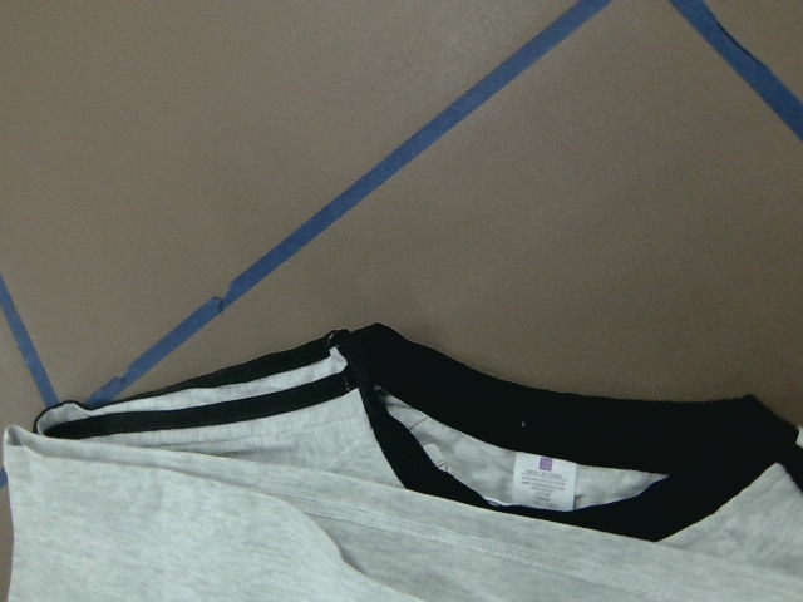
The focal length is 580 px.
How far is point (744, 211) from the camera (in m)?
0.239
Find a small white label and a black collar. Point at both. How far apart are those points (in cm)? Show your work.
Small white label: at (545, 474), depth ≈ 25.1 cm
Black collar: at (527, 413), depth ≈ 25.6 cm
Difference across the image ≈ 2.6 cm
Depth difference = 25.6 - 25.1 = 0.5 cm
Total distance = sqrt(difference across the image^2 + depth difference^2) = sqrt(2.6^2 + 0.5^2) = 2.6 cm
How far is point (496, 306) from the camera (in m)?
0.267
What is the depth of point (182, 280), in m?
0.321
